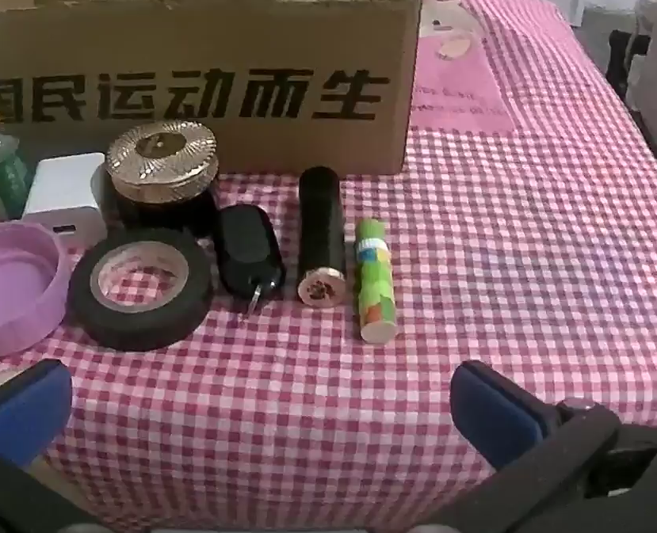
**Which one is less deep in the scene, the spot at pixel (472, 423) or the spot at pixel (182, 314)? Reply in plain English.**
Of the spot at pixel (472, 423) and the spot at pixel (182, 314), the lower depth value goes to the spot at pixel (472, 423).

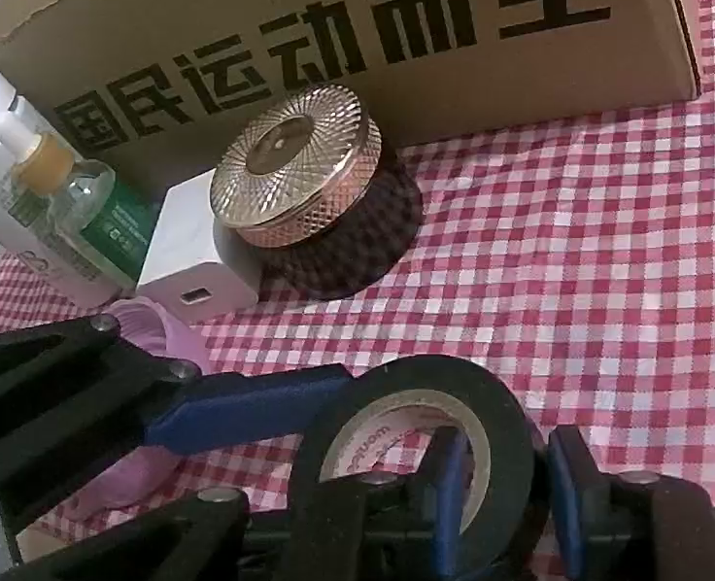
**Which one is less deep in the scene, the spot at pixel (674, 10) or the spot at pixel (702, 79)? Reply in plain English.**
Of the spot at pixel (674, 10) and the spot at pixel (702, 79), the lower depth value goes to the spot at pixel (674, 10).

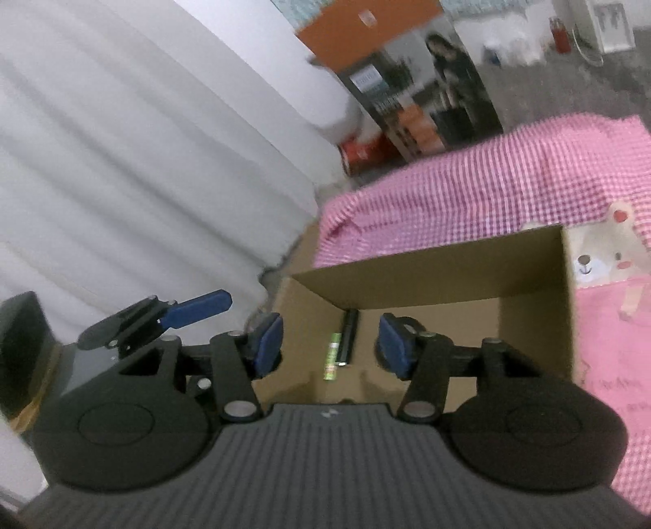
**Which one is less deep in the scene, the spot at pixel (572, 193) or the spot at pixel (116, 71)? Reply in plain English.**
Of the spot at pixel (572, 193) and the spot at pixel (116, 71), the lower depth value goes to the spot at pixel (572, 193).

